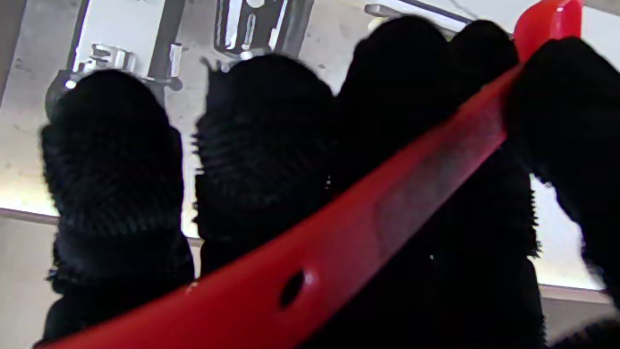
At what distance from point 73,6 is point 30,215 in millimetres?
227

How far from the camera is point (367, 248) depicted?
76 mm

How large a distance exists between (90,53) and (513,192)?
539 mm

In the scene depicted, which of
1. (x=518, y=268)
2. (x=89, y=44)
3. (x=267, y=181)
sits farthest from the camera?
(x=89, y=44)

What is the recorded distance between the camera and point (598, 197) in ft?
0.214

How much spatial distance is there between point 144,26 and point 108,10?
0.041 metres

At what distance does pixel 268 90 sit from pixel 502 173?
57 millimetres

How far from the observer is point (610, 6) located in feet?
1.658

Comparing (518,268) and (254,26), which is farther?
(254,26)

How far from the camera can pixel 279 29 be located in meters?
0.561

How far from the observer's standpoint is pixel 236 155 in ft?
0.231

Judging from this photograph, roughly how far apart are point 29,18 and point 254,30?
0.781 feet

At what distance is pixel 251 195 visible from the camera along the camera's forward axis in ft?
0.235

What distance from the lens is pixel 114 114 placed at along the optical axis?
0.077 meters

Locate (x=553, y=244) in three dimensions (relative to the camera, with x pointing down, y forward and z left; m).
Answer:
(0.101, 0.684, -0.350)

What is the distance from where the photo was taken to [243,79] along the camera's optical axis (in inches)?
2.82

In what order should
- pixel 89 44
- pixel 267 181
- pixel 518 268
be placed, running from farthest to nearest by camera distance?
pixel 89 44 → pixel 518 268 → pixel 267 181

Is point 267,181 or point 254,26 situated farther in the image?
point 254,26

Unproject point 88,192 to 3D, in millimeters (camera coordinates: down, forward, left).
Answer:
(2, 77, 32)

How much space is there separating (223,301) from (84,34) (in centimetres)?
55.7

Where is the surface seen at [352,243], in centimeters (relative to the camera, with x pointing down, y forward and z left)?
(1.0, 7.3, -0.6)

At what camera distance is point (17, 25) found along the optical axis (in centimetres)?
54.4

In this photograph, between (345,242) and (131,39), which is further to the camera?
(131,39)
